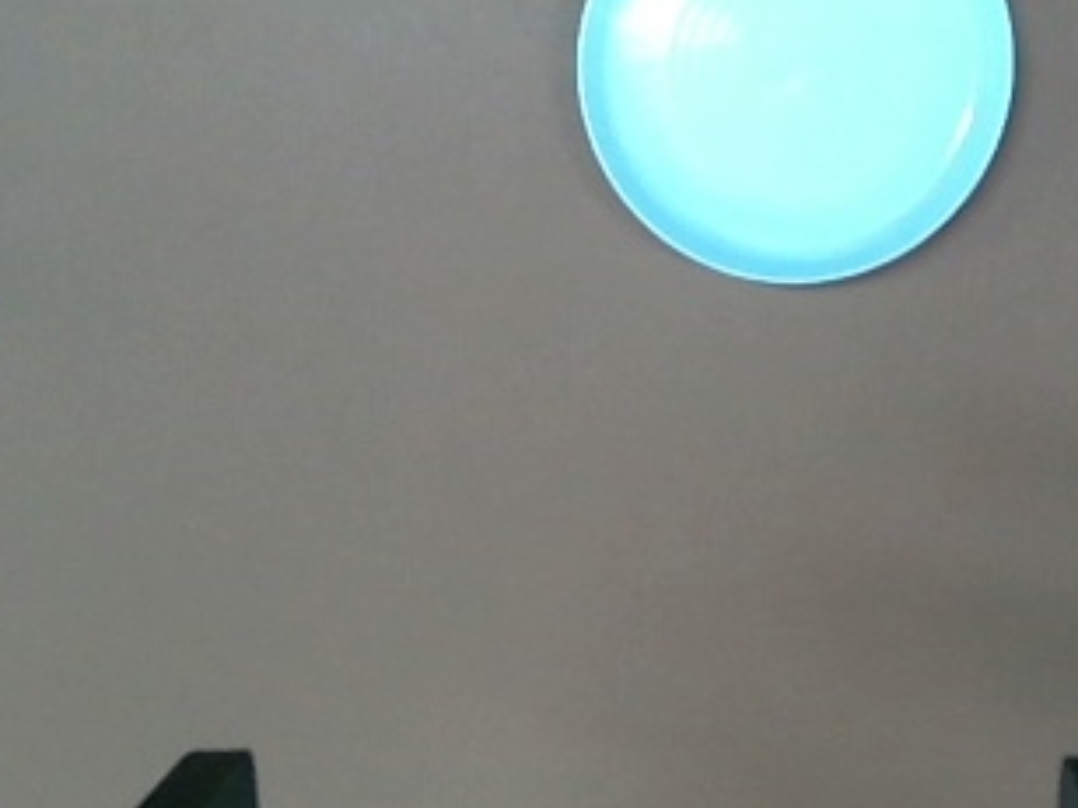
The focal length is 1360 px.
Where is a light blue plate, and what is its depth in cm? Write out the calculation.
Location: (796, 22)
Edge pixels: (579, 62), (1013, 62)
Apparent size = 1013 - 579 = 434 px
Actual size: about 18.6 cm
Distance = focal length * actual size / apparent size = 1360 * 18.6 / 434 = 58.3 cm
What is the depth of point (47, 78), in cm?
61.3
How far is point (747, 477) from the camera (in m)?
0.617
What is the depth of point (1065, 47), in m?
0.589
